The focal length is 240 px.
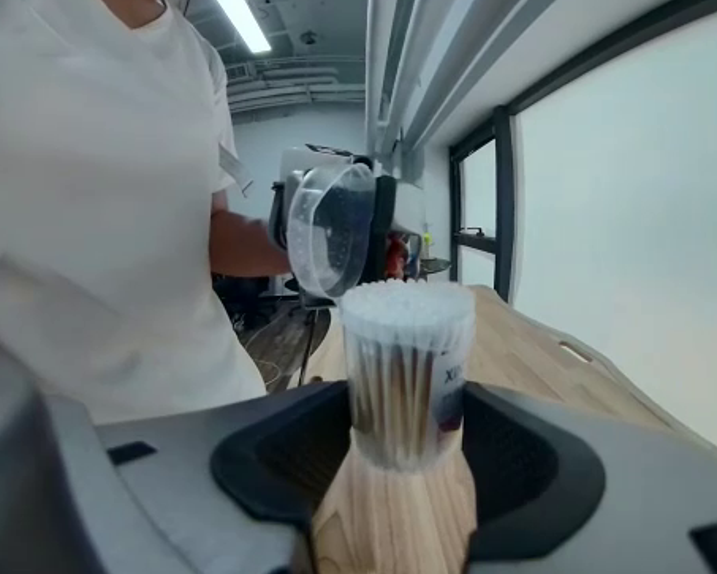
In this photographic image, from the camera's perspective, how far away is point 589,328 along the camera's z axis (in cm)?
70.9

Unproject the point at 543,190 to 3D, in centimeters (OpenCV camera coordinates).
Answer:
(93.2, -49.4, 91.4)

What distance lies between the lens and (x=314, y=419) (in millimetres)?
76

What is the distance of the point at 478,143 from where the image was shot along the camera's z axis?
1395 millimetres

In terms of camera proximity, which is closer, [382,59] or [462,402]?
[462,402]

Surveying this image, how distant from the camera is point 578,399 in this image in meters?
0.328

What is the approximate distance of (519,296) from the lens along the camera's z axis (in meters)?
1.249

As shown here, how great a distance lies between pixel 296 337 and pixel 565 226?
2.226 metres

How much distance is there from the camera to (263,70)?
204.7cm

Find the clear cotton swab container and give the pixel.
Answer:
(405, 369)

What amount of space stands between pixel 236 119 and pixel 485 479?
3.627 metres

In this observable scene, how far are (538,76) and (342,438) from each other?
1.428 meters

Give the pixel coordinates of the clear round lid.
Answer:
(326, 234)

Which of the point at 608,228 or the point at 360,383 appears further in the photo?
the point at 608,228

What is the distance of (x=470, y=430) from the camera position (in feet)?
0.261

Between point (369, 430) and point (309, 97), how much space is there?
3.162 meters

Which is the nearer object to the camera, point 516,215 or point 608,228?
point 608,228

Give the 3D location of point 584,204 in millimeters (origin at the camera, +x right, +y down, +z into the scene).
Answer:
(924, -336, 666)

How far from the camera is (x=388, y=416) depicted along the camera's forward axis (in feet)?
0.271
